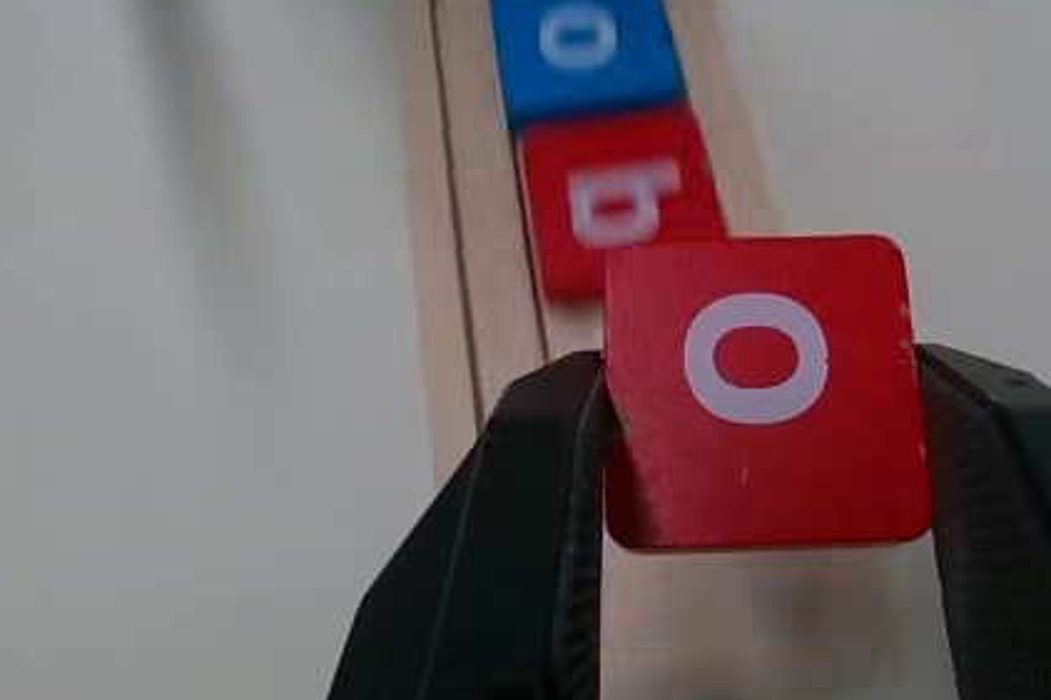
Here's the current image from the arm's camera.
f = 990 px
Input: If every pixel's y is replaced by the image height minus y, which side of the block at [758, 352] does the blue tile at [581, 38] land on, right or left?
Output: Left.
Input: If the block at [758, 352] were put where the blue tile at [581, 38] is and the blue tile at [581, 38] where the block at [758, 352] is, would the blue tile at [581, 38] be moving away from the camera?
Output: No.
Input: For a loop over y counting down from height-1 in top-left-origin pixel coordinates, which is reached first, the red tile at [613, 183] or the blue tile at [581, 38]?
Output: The red tile.
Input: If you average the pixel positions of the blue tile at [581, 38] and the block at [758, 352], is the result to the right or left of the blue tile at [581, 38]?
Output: Right.
